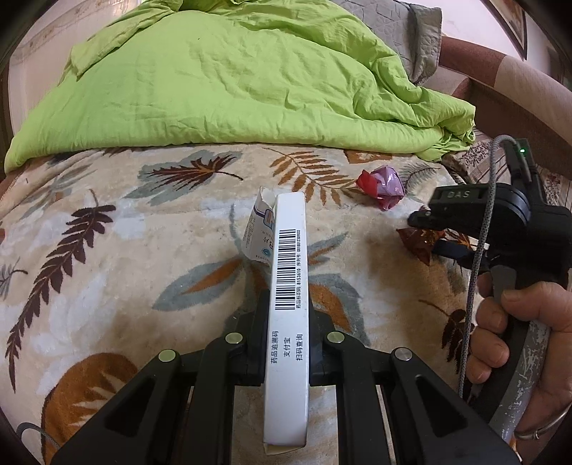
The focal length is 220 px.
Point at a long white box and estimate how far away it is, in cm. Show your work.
Position in the image: (288, 322)
Opposite edges: (267, 323), (309, 323)
Size in the image = 309 - 267 = 42 px
Physical size: about 1.4 cm
Depth = focal length * physical size / size in the image = 220 * 1.4 / 42 = 7.3 cm
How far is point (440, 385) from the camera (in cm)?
4.4
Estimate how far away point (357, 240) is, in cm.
20.6
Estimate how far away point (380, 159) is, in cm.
37.5
